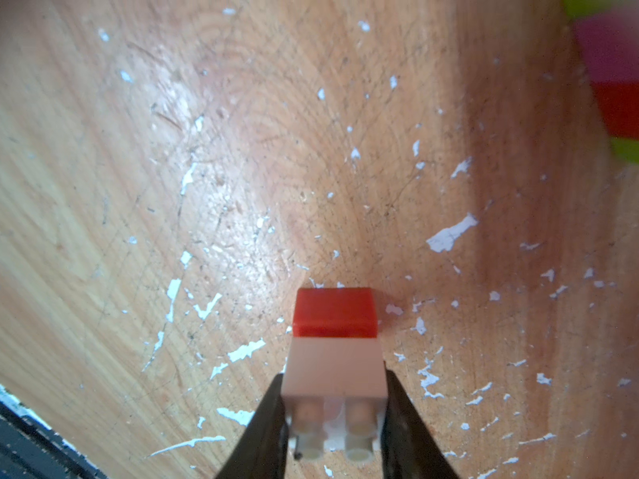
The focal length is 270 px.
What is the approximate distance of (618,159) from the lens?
0.085 metres

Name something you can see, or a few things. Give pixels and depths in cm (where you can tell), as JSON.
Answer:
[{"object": "red brick", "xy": [334, 311]}, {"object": "white studded brick", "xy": [334, 369], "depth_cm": 8.3}]

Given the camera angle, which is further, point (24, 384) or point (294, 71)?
point (24, 384)

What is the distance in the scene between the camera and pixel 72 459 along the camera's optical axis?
182 mm

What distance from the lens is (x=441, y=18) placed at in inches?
2.84

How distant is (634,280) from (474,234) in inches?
2.99

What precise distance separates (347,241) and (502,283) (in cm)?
6.8

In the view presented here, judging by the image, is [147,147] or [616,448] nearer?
[147,147]

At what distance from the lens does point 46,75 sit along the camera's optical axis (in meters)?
0.084

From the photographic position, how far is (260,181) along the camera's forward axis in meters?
0.095

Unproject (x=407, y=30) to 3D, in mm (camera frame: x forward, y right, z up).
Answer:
(74, 25, 56)

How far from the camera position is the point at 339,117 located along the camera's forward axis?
0.277 ft

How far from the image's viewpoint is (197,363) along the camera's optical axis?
13.6 cm

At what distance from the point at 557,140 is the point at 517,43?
3.3 cm

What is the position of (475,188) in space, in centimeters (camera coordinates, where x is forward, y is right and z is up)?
(9.2, 5.6, 1.7)

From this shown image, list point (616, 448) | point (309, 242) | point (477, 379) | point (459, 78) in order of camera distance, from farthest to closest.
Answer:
point (616, 448) > point (477, 379) > point (309, 242) > point (459, 78)

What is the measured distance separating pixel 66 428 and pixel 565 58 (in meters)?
0.276

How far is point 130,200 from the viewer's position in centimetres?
10.0
